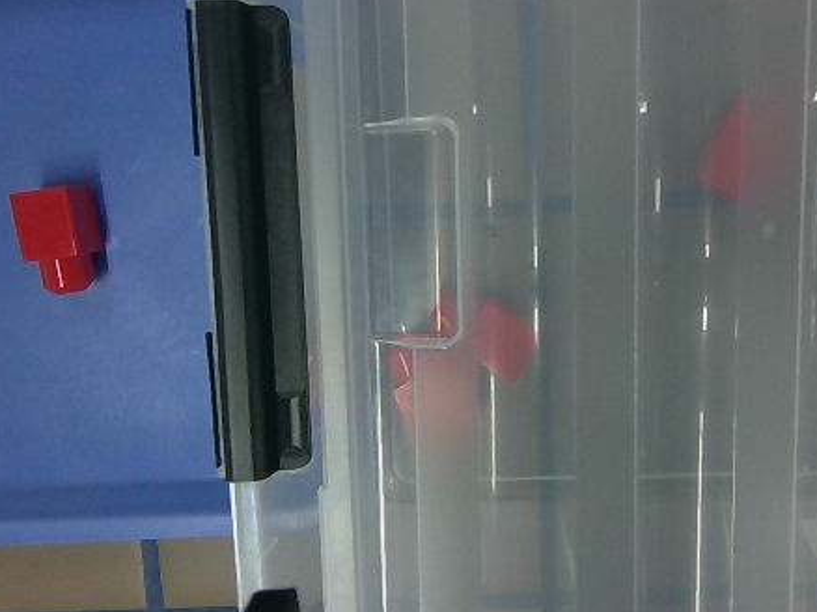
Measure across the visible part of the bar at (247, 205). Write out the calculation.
Physical size ≈ 17.1 cm
Opposite edges: (237, 0), (262, 479)
Size in pixels = √((262 − 237)² + (479 − 0)²) = 480 px
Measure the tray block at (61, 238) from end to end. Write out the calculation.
Physical size ≈ 5.8 cm
Opposite edges: (51, 187), (72, 293)
Size in pixels = √((72 − 51)² + (293 − 187)²) = 108 px
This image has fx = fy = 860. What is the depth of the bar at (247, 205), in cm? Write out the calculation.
Depth = focal length × physical size / size in pixels = 860 × 17.1 / 480 = 30.6 cm
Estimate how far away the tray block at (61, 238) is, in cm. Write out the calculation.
Depth = focal length × physical size / size in pixels = 860 × 5.8 / 108 = 46.2 cm
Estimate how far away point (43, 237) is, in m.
0.46
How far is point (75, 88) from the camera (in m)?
0.47
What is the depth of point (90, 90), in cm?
47.5
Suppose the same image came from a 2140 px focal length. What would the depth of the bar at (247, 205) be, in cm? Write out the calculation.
Depth = focal length × physical size / size in pixels = 2140 × 17.1 / 480 = 76.2 cm
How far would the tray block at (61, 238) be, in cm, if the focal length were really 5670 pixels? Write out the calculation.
Depth = focal length × physical size / size in pixels = 5670 × 5.8 / 108 = 304.5 cm
